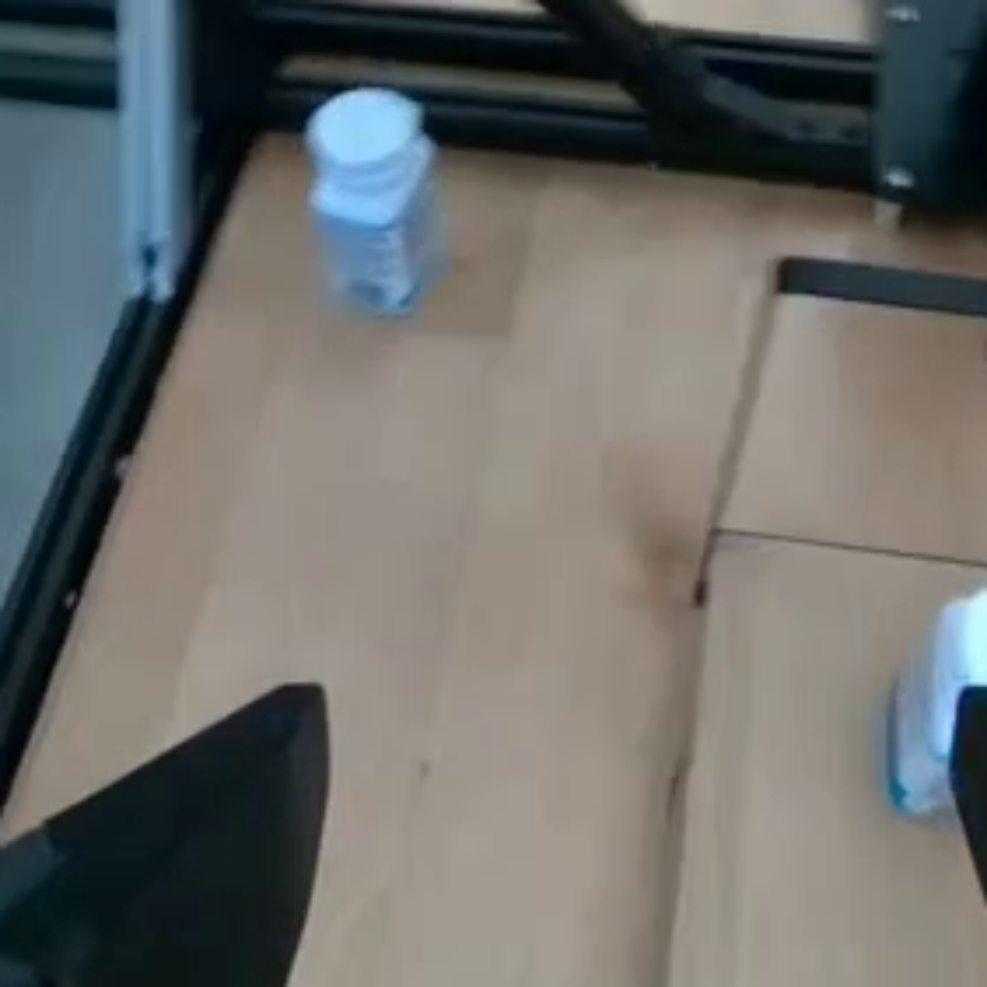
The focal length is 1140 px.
The true length of the white-capped bottle seen at (369,141), not its pixel size, is 9.2 cm.
In camera coordinates, the white-capped bottle seen at (369,141) has a depth of 43.4 cm.
The width across the white-capped bottle seen at (369,141) works out to 4.8 cm.
